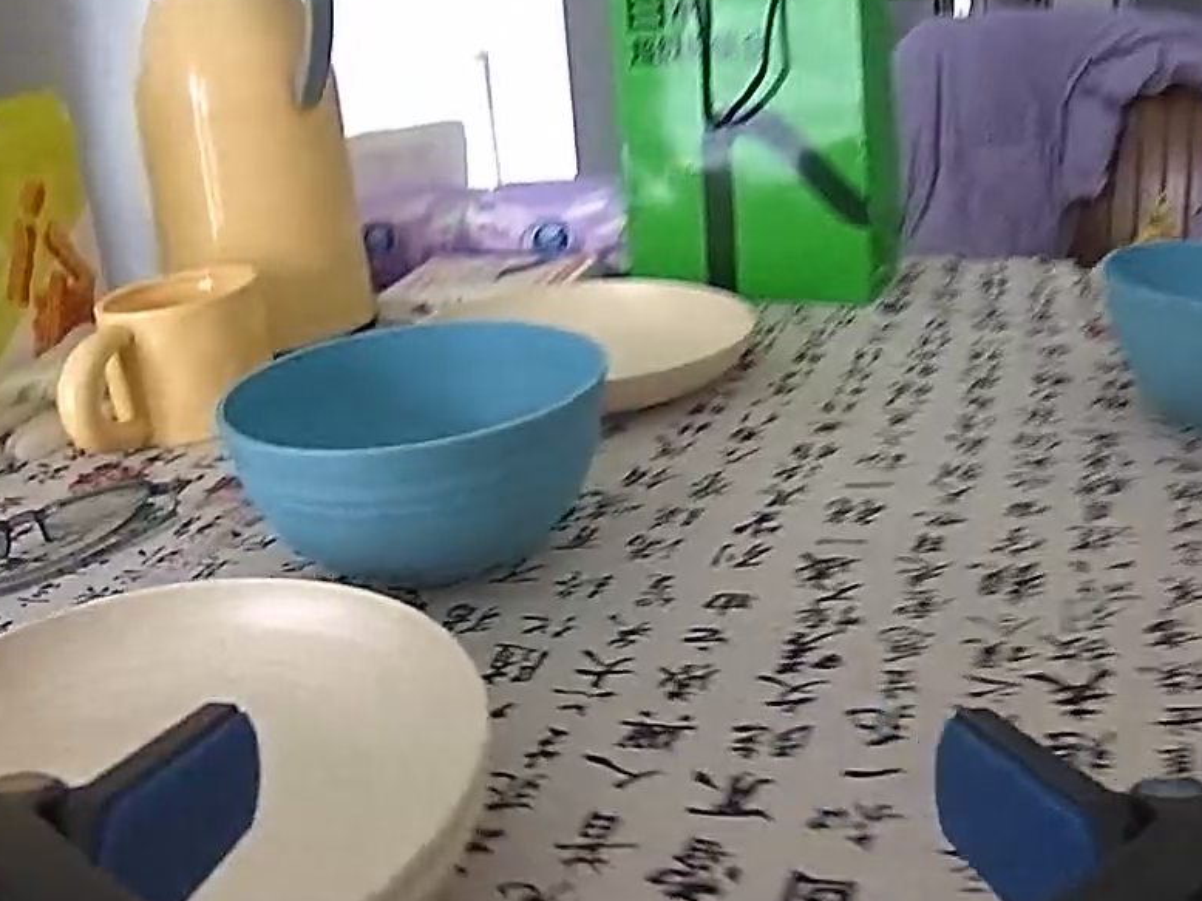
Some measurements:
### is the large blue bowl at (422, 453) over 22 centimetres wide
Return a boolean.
False

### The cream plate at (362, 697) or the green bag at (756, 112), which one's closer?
cream plate

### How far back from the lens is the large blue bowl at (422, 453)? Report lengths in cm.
37

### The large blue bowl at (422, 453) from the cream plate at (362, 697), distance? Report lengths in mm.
84

